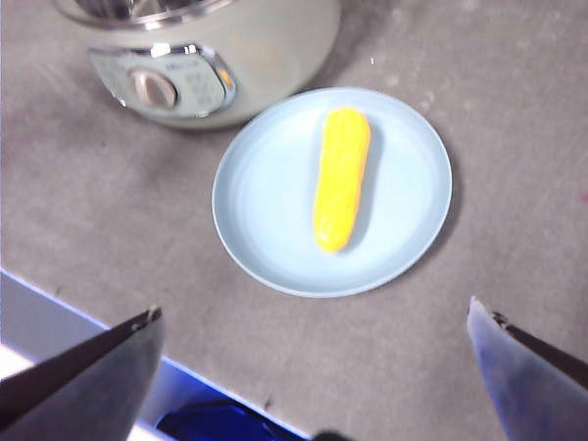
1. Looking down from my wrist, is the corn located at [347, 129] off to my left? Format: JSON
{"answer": false}
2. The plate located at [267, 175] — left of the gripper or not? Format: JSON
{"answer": true}
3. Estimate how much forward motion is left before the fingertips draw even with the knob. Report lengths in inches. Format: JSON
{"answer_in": 10.5}
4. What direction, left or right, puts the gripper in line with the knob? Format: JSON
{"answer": "left"}
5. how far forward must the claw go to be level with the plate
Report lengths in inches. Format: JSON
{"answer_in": 11.0}
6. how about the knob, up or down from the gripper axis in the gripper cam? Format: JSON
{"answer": "up"}
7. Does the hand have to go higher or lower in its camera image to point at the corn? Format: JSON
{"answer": "up"}
